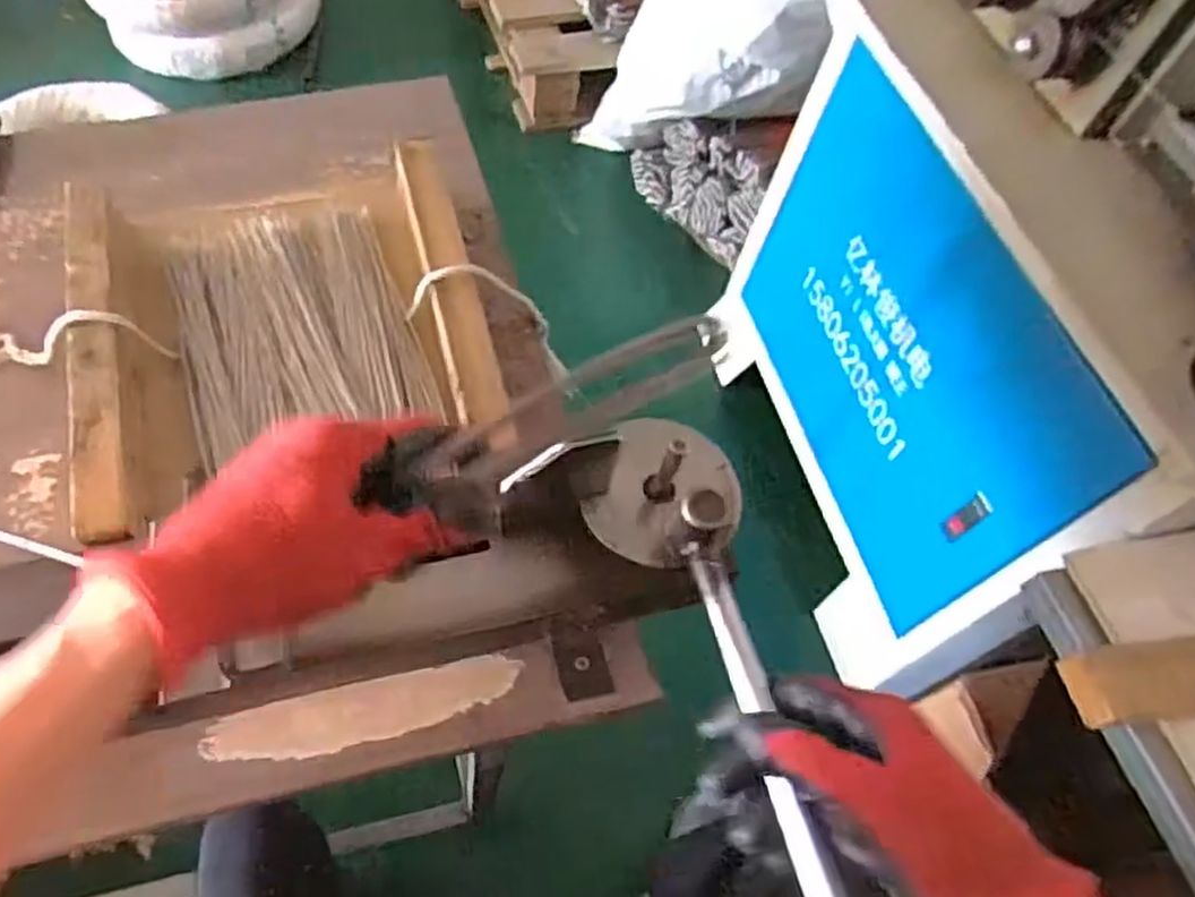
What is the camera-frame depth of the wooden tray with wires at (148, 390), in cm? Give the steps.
Edge pixels: (64, 347), (497, 350)
True size parallel to the image plane ≈ 30.7 cm
Apparent size = √((497 - 64)² + (350 - 347)²) = 433 px
Focal length ≈ 820 px
Distance = focal length · true size / apparent size = 820 · 30.7 / 433 = 58.1 cm
